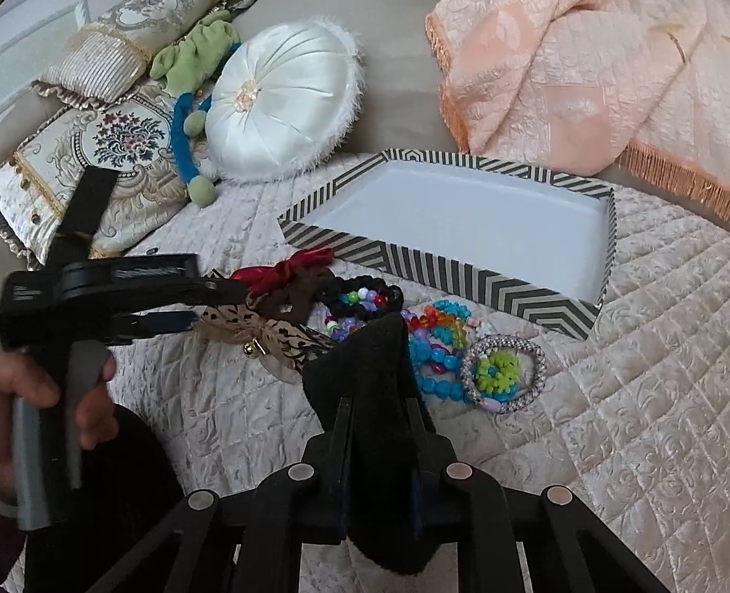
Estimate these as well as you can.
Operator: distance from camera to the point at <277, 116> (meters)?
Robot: 0.512 m
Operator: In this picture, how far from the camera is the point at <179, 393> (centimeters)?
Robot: 25.0 cm
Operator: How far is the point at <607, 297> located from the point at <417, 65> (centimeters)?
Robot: 51.2 cm
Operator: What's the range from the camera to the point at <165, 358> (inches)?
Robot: 11.1 in
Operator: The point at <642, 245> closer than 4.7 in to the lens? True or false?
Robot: false
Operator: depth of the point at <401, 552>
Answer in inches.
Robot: 3.2 in
